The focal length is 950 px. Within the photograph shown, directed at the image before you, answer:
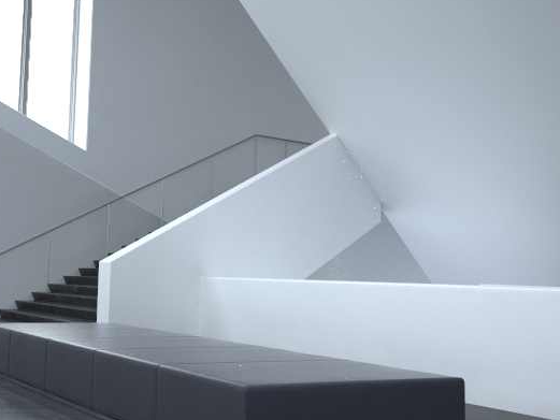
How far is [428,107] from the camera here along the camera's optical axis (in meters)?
13.8

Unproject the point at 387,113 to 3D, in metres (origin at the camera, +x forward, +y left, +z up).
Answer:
(14.98, -1.68, 1.52)

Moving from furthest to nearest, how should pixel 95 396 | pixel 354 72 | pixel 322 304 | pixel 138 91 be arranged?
pixel 138 91 > pixel 354 72 > pixel 322 304 > pixel 95 396

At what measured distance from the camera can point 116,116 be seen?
2105 centimetres

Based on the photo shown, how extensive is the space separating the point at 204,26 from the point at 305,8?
31.3ft

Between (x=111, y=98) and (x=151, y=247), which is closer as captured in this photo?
(x=151, y=247)

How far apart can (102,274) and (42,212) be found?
735cm

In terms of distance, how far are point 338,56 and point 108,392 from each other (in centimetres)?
885

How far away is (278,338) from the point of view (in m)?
12.1

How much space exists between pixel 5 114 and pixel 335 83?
24.2 feet

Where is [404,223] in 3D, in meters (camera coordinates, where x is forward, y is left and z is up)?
(18.87, -2.43, -0.26)

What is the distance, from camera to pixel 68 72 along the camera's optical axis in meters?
20.9

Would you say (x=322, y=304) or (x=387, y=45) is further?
(x=387, y=45)

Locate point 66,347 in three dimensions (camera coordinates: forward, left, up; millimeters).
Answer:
(7571, 1700, -1091)

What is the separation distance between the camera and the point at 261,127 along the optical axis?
24419 mm

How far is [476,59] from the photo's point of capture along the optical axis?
459 inches

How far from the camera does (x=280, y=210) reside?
1594 cm

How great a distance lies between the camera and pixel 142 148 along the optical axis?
70.7ft

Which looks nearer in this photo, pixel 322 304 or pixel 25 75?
pixel 322 304

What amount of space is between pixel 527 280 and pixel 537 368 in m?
8.48

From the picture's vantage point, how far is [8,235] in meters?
19.0

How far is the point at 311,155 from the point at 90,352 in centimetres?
1009

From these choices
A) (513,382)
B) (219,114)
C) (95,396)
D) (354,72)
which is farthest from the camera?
(219,114)
